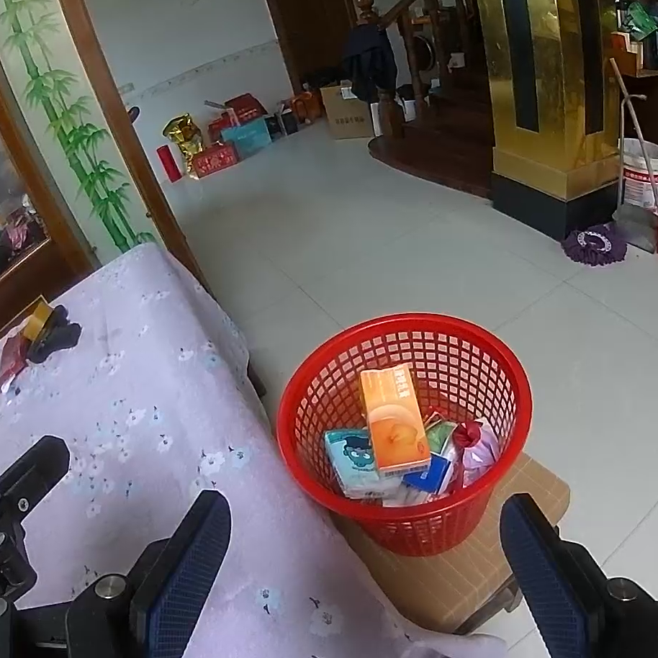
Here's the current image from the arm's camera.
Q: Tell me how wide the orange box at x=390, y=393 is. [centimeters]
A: Just about 4.6 cm.
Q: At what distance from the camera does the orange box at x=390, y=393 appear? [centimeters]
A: The camera is 40.2 cm from the orange box at x=390, y=393.
